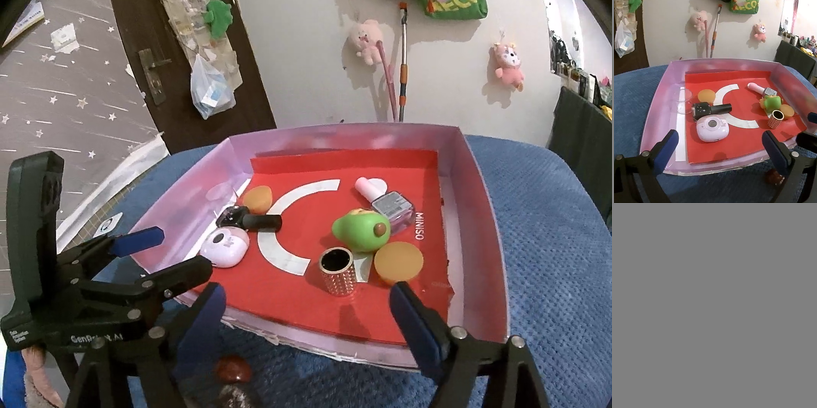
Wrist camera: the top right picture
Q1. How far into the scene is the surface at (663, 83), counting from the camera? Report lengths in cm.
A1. about 17.8 centimetres

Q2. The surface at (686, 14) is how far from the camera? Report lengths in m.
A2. about 0.860 metres

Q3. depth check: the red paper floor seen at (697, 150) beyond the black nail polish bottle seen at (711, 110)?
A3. no

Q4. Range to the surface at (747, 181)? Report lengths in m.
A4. about 0.121 metres

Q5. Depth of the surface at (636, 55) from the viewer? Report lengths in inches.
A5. about 33.2 inches

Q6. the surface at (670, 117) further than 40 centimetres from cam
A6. no

